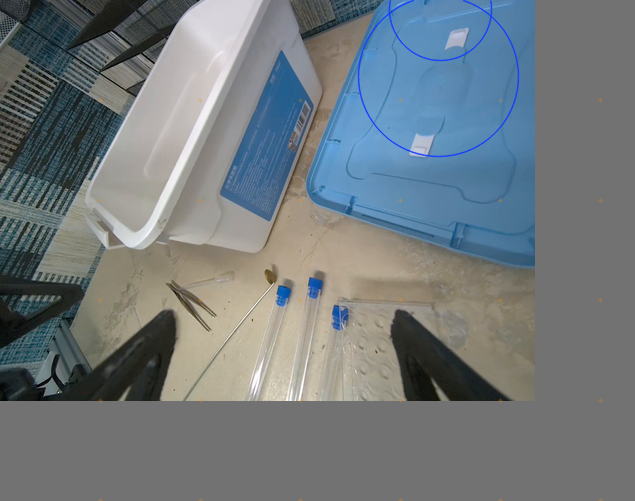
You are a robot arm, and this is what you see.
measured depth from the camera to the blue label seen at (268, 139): 28 centimeters
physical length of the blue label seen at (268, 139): 18 centimeters
